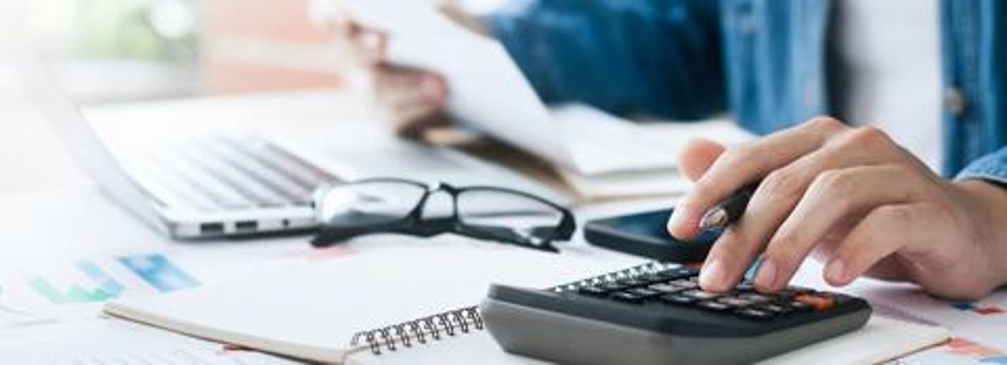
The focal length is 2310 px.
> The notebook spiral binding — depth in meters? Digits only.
0.944
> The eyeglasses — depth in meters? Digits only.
1.171
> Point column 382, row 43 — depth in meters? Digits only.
1.443
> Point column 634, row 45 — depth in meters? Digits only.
1.664
